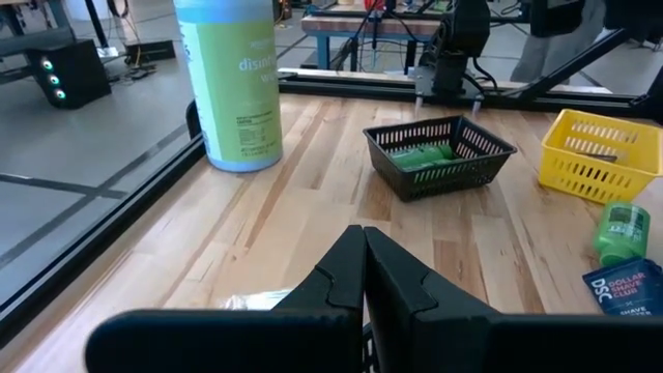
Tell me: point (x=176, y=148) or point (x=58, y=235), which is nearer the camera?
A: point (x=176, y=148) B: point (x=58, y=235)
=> B
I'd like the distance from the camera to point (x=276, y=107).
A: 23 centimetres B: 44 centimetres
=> B
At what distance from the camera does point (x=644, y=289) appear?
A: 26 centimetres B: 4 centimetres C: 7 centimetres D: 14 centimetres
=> A
